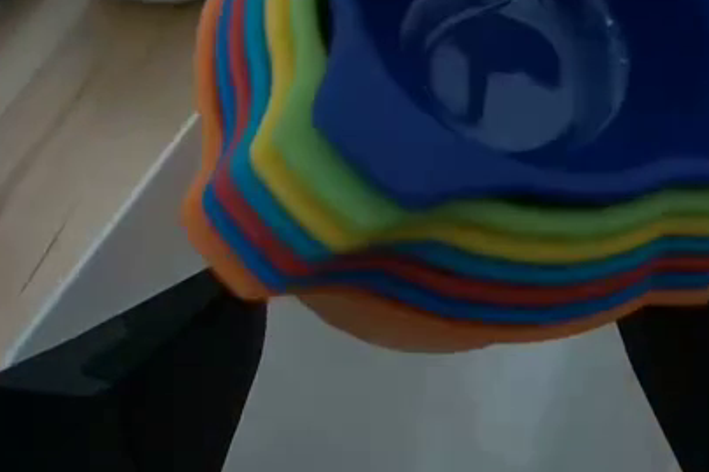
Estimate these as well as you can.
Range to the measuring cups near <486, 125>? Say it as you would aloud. Eighty-two millimetres
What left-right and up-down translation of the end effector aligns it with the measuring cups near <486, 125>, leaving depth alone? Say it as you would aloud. Right two millimetres, up thirty-five millimetres
